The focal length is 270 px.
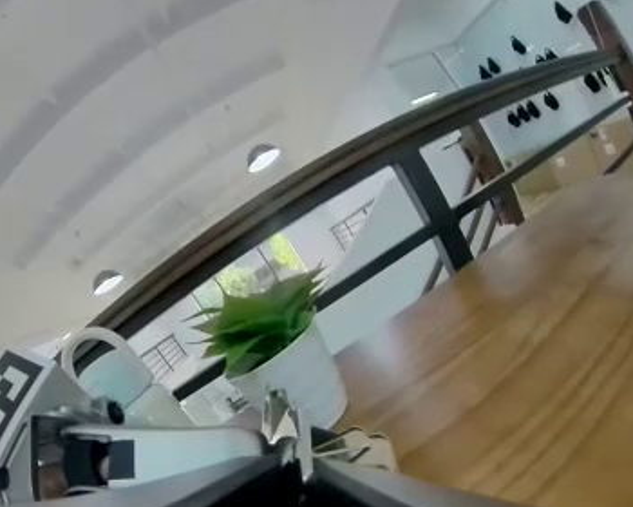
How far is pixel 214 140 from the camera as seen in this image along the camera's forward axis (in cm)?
476.9

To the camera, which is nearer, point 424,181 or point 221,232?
point 221,232

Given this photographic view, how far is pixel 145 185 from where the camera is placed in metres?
4.476

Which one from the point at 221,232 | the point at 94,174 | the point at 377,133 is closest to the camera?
the point at 221,232

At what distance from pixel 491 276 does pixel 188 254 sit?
1.651ft

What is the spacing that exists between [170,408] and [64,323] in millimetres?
6759

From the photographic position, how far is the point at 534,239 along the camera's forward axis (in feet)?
1.180

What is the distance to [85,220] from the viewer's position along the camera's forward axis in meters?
3.954

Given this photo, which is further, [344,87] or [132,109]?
[344,87]

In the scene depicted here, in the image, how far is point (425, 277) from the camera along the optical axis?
2212 millimetres

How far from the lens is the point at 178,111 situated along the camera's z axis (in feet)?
12.188

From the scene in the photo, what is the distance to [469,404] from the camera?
0.172 m

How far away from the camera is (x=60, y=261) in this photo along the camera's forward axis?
13.153 ft

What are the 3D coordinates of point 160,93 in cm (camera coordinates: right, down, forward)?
(-200.9, -226.6, 323.5)

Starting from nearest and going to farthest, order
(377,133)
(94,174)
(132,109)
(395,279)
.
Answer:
1. (377,133)
2. (395,279)
3. (132,109)
4. (94,174)

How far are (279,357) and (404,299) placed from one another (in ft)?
6.977

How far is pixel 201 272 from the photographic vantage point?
0.503 meters

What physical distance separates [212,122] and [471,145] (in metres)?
3.885

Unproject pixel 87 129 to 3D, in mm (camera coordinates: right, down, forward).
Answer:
(-2841, -1776, 2813)

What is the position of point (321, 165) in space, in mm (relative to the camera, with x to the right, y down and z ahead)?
(10, -172, 540)

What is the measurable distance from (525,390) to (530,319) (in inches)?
3.52

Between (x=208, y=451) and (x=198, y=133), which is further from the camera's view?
(x=198, y=133)

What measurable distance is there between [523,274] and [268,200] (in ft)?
1.396
